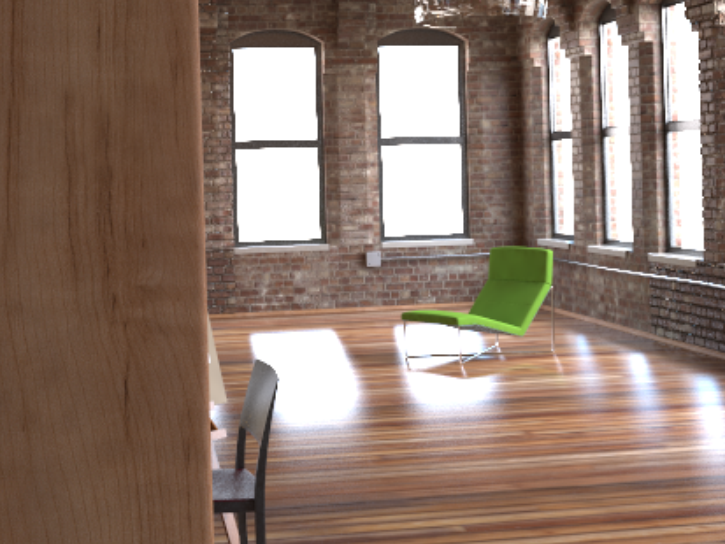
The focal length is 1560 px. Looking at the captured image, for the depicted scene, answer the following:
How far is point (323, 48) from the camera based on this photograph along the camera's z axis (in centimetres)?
1540

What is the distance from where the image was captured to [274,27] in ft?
50.2

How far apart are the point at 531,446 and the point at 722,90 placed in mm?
4168

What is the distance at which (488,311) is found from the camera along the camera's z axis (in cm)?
1198

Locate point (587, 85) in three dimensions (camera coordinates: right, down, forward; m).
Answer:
(2.03, -1.69, 13.94)

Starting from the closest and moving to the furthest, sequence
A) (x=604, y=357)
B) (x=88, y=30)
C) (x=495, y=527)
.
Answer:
(x=88, y=30) < (x=495, y=527) < (x=604, y=357)

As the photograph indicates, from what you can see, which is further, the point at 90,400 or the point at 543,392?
the point at 543,392

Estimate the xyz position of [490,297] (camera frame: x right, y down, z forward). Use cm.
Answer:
(99, 19, 1208)

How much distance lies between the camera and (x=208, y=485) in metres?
1.71

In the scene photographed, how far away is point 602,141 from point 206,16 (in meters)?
4.04

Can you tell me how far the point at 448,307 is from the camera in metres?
15.8

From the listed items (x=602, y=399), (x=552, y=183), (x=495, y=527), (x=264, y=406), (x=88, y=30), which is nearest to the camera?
(x=88, y=30)

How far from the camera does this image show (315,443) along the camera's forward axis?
828cm

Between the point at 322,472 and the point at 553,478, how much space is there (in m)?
1.11

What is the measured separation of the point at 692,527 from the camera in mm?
6166

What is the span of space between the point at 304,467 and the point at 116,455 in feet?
19.6

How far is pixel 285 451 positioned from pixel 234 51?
808cm

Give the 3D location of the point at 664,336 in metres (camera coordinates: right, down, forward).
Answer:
(2.38, 0.50, 12.30)

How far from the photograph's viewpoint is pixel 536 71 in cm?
1539

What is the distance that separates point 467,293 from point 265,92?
290 centimetres

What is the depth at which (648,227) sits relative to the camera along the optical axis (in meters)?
12.6

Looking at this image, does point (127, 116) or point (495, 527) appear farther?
point (495, 527)

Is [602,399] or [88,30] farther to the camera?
[602,399]
